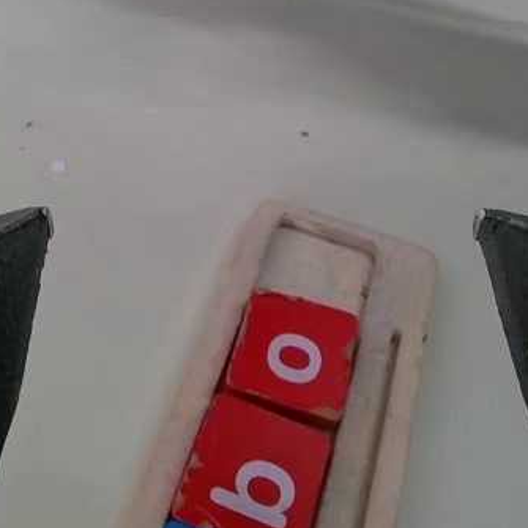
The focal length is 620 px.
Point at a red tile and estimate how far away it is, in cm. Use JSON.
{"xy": [251, 483], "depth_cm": 14.6}
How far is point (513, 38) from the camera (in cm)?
27.4
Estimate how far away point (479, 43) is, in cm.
26.8
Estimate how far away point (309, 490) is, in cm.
14.6
